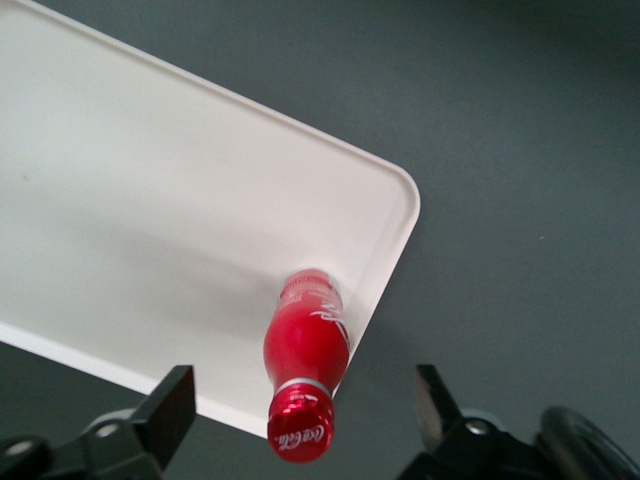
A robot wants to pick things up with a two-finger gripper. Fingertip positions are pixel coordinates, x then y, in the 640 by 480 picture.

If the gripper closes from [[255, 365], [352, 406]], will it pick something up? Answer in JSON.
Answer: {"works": true}

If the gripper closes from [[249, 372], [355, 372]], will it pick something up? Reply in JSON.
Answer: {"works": true}

